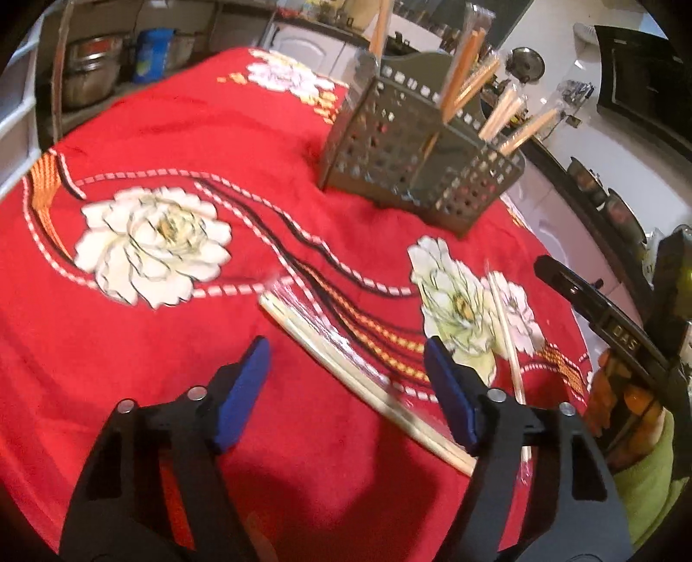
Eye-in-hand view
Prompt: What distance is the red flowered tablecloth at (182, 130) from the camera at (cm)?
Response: 18.3 centimetres.

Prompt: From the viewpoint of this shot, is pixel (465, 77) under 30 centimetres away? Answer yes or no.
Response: Yes.

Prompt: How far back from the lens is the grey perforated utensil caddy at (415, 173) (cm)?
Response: 21.6 centimetres.

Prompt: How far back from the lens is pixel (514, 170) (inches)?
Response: 8.2 inches.

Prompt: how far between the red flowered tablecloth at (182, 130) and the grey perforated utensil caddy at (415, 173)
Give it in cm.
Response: 21.7 centimetres.

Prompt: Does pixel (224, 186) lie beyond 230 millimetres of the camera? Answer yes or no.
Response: No.

